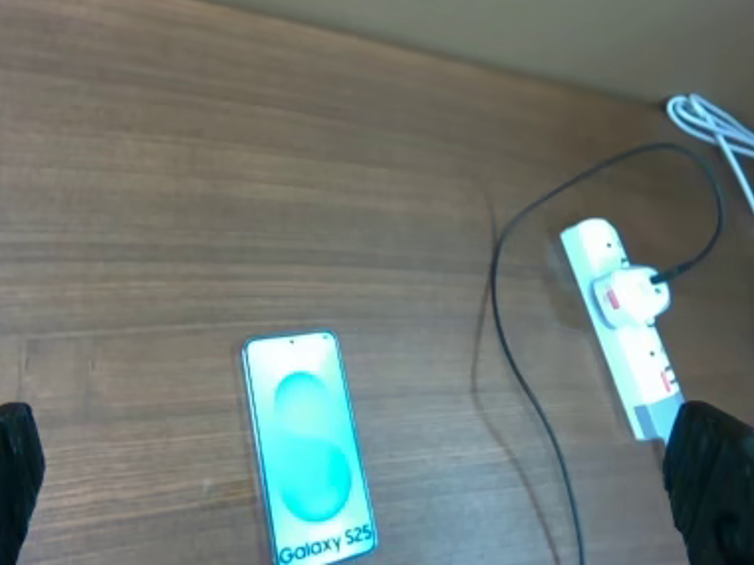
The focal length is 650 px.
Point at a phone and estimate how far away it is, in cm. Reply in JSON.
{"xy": [320, 512], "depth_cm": 40.8}
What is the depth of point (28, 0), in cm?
46.3
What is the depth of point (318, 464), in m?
0.420
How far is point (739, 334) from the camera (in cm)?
71.5
